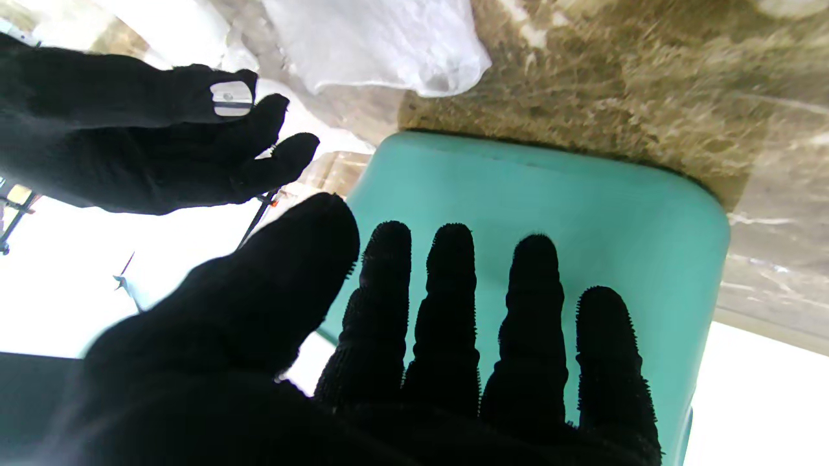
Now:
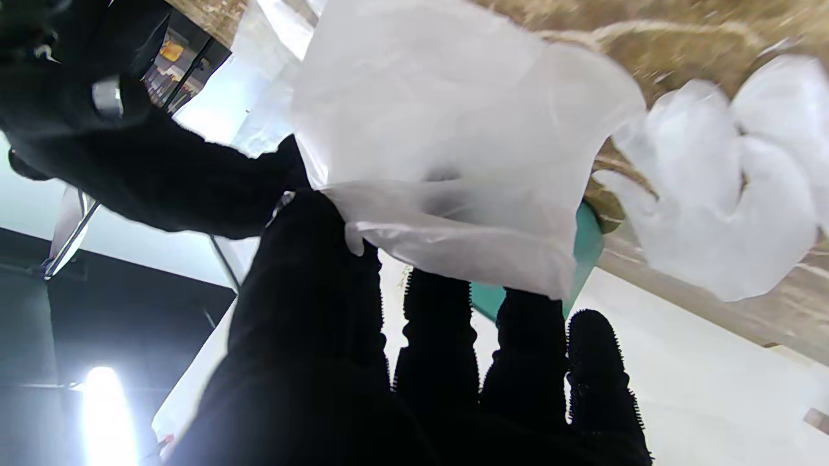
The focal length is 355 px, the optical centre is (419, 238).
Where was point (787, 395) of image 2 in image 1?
out of view
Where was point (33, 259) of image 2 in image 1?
out of view
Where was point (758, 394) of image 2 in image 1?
out of view
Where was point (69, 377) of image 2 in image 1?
out of view
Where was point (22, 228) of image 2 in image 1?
out of view
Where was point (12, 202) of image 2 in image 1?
out of view
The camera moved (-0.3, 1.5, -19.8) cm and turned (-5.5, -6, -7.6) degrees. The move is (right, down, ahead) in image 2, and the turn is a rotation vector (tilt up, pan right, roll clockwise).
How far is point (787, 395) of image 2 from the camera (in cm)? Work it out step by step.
Same point in image 1: out of view, so can't triangulate
Depth ≈ 42.7 cm
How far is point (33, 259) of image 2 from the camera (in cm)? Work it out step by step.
Same point in image 1: out of view, so can't triangulate
Depth ≈ 240.8 cm
